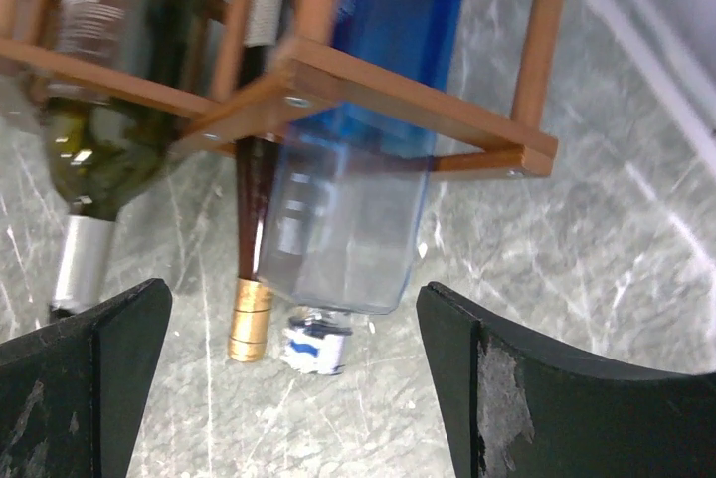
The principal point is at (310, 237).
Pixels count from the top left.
1. hey, could you tell me where the bottle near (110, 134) is compared to the gripper's fingertips? i'd like x, y, z in millimeters, with the camera's axes being x right, y down, z forward.
(-107, -76, 94)
